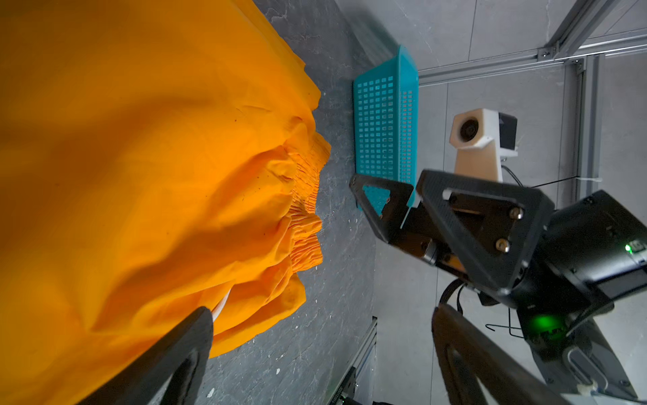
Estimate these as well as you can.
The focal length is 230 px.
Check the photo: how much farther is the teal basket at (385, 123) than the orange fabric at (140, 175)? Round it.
Around 32 centimetres

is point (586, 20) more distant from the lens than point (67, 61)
Yes

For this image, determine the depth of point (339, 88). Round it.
Around 43 centimetres

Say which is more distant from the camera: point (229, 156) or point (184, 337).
Point (229, 156)

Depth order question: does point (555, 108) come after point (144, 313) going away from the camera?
Yes

